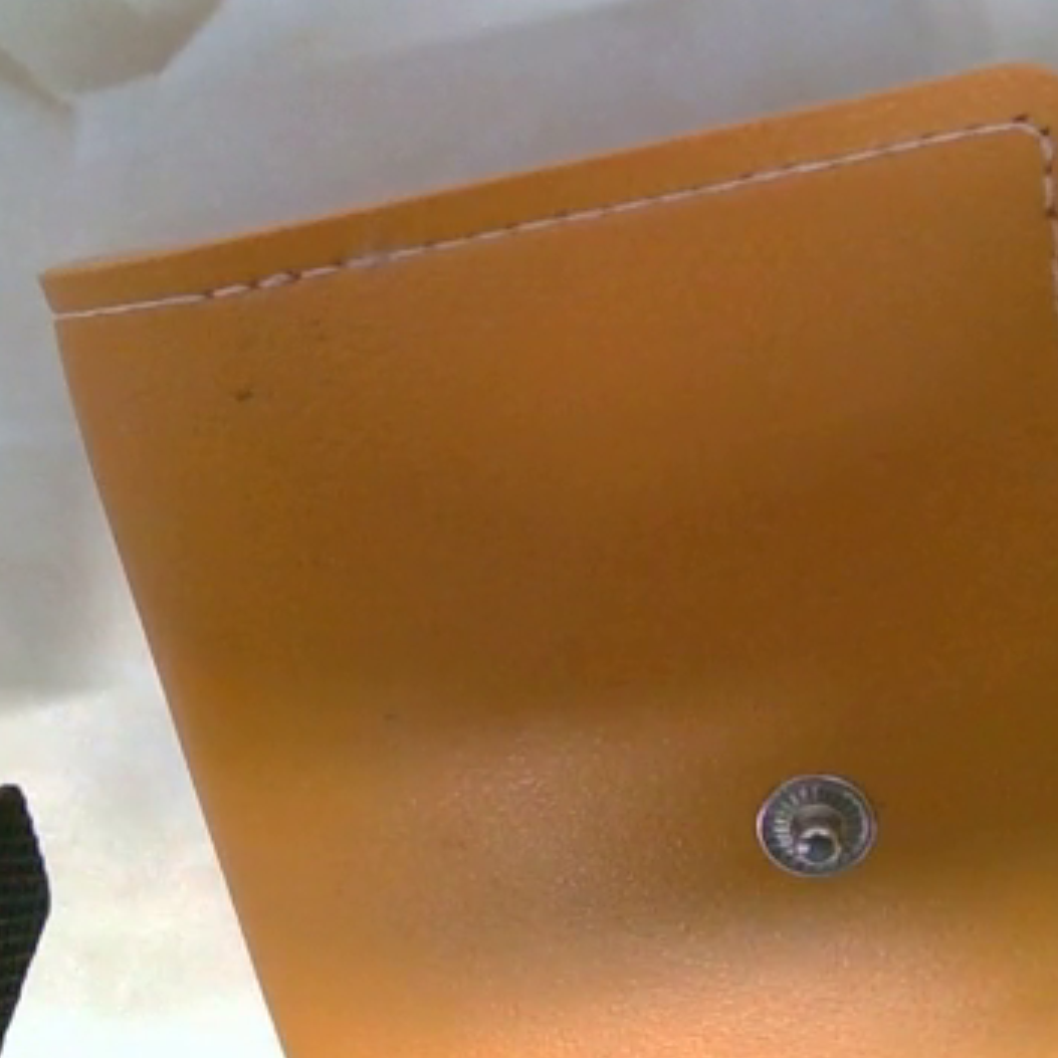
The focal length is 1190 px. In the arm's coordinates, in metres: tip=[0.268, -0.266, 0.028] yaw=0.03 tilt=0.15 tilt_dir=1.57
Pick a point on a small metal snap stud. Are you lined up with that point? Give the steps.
Small metal snap stud: pixel (815, 821)
Going straight down, the gripper lands at: (614, 855)
Offset right in the image: about 0.015 m
Offset up in the image: about 0.005 m
Image right, in the arm's axes = (cos(yaw), sin(yaw)) = (cos(0.03), sin(0.03)) = (1.000, 0.030)
Image up, in the arm's axes = (-sin(yaw), cos(yaw)) = (-0.030, 1.000)
Move = offset right * image right + offset up * image up = 0.015 * (1.000, 0.030) + 0.005 * (-0.030, 1.000) = (0.015, 0.005) m
New position = tip + move = (0.268, -0.266) + (0.015, 0.005) = (0.283, -0.261) m
Length of the move = sqrt(0.015^2 + 0.005^2) = 0.016 m
Lined up (within 0.02 m)? 0.016 < 0.02, so yes
